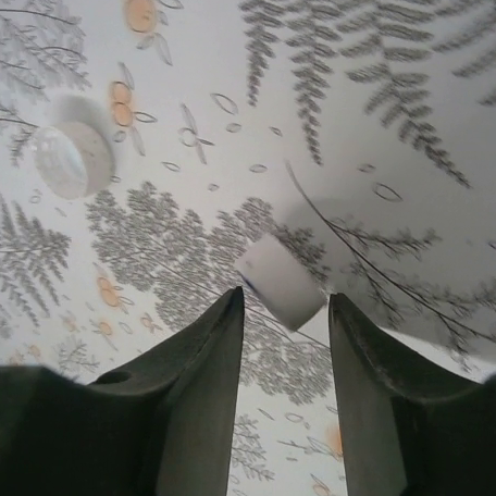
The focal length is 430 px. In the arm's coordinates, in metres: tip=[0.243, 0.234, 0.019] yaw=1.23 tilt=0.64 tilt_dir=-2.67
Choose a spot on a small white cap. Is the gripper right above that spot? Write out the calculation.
Small white cap: at (281, 281)
Going straight down, the gripper lands at: (286, 300)
Error right in the image ≈ 0.000 m
Error up in the image ≈ 0.011 m
Image right, in the arm's axes = (cos(yaw), sin(yaw)) = (cos(1.23), sin(1.23)) = (0.334, 0.942)
Image up, in the arm's axes = (-sin(yaw), cos(yaw)) = (-0.942, 0.334)
Move = error right × image right + error up × image up = 0.000 × (0.334, 0.942) + 0.011 × (-0.942, 0.334) = (-0.010, 0.004) m
Goal = tip + move = (0.243, 0.234) + (-0.010, 0.004) = (0.233, 0.238) m
Distance to move = √((-0.010)² + 0.004²) = 0.011 m
Lined up (within 0.02 m)? 0.011 < 0.02, so yes
